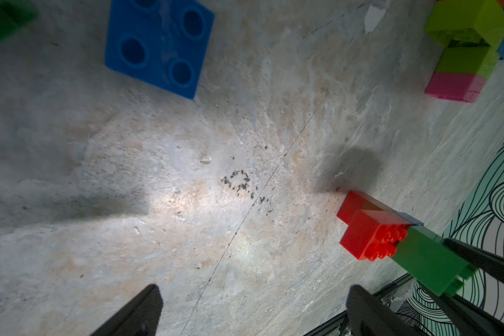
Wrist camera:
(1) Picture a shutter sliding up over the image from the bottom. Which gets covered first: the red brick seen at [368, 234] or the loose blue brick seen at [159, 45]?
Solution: the red brick
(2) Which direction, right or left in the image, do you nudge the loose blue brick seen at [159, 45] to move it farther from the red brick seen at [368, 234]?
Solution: left
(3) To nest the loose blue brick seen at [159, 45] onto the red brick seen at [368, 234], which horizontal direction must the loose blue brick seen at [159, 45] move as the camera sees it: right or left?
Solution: right
